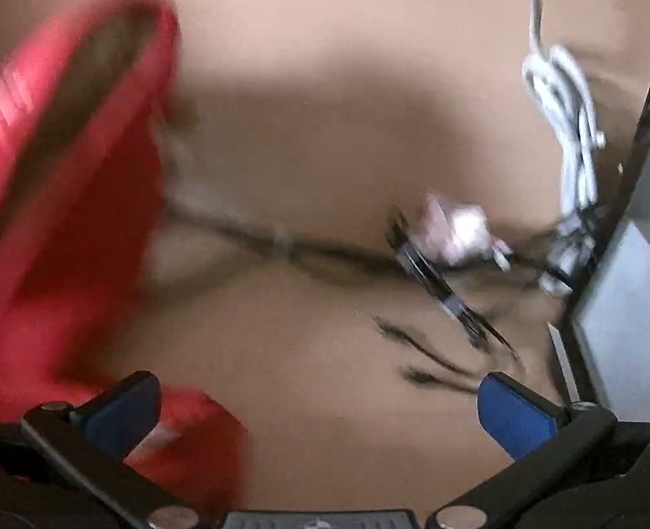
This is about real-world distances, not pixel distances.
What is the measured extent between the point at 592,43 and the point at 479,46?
0.069 meters

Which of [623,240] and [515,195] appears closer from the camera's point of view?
[623,240]

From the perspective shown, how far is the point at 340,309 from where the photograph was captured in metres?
0.314

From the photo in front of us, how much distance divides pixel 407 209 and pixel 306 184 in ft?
0.226

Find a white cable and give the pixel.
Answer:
(565, 106)

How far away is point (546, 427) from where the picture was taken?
9.1 centimetres

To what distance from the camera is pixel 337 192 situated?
0.326 meters

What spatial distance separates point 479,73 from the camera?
0.266 meters

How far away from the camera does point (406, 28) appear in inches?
10.25

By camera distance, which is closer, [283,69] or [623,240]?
[623,240]

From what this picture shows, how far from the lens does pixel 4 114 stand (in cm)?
20.1

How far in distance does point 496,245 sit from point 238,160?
179 millimetres

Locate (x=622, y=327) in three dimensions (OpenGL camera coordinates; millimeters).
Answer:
(148, -31, -212)

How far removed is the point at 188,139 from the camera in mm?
324

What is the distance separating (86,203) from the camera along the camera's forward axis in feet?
0.769

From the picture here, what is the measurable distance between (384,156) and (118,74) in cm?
16.8

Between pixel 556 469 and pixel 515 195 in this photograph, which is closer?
pixel 556 469

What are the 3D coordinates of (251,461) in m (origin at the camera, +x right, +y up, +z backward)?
(-0.036, -0.096, -0.226)
